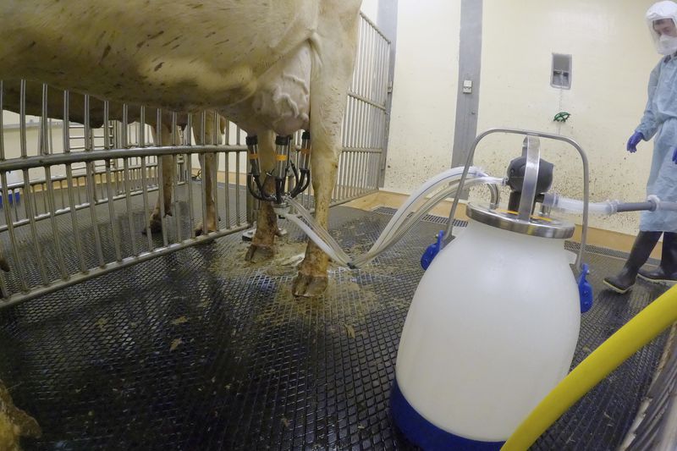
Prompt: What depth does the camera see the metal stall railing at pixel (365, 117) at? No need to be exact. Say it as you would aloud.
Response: Two hundred eighty-nine centimetres.

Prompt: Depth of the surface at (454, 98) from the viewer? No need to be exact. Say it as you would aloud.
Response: Three hundred one centimetres.

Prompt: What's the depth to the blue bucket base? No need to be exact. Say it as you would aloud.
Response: Eighty centimetres.

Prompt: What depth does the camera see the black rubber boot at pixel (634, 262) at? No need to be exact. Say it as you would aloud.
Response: One hundred seventy-five centimetres.

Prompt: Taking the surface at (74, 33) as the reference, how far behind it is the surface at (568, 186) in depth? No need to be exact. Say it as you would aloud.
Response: Two hundred eleven centimetres.

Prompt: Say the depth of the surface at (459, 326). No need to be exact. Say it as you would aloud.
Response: Seventy-five centimetres.

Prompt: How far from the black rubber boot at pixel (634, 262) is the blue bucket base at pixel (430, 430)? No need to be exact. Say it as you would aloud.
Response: One hundred forty-eight centimetres.

